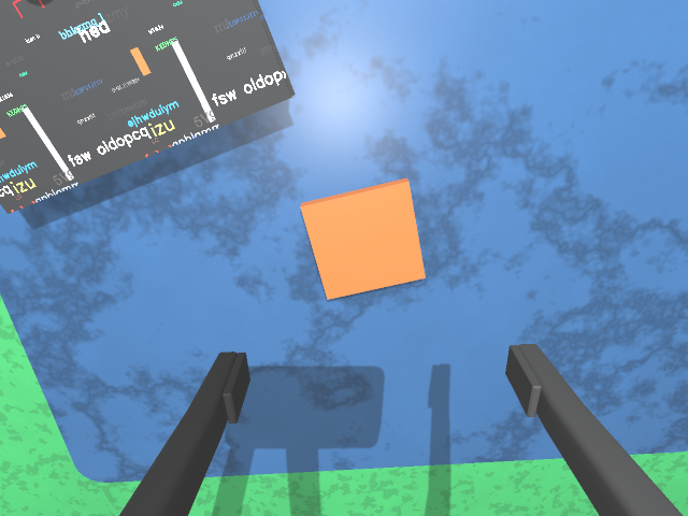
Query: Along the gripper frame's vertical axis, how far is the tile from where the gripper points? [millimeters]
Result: up by 12 mm
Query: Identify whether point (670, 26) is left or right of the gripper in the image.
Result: right
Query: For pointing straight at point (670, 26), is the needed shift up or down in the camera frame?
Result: up
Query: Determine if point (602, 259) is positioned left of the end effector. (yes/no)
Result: no
